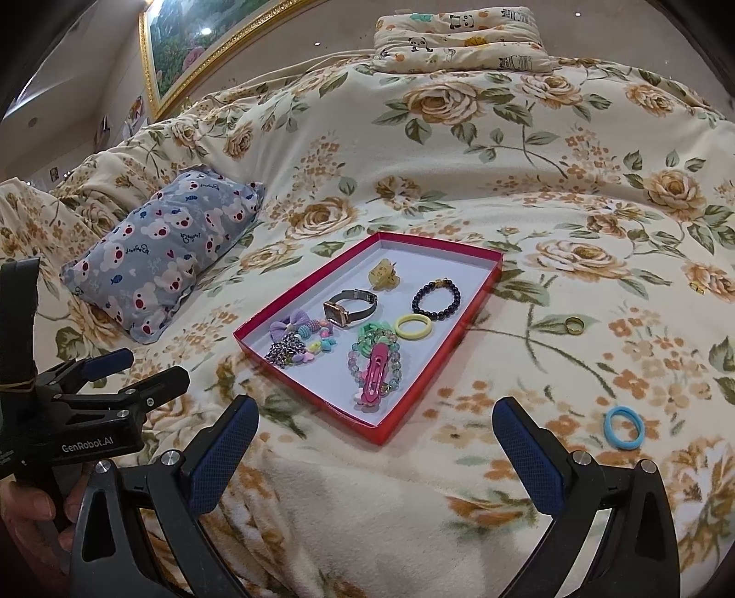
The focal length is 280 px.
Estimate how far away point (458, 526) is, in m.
0.114
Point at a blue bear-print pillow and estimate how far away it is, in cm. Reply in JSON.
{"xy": [161, 257], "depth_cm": 49.0}
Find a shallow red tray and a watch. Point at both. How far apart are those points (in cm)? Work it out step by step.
Shallow red tray: pixel (387, 428), depth ≈ 19.2 cm
Watch: pixel (348, 310), depth ≈ 34.2 cm
Offset across the image ≈ 9.5 cm
Depth offset = 34.2 - 19.2 = 15.0 cm
Distance = sqrt(offset across the image^2 + depth offset^2) = sqrt(9.5^2 + 15.0^2) = 17.8 cm
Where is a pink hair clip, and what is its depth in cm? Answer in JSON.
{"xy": [375, 374], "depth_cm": 24.0}
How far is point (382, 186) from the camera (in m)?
0.587
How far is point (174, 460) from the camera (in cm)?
6.2
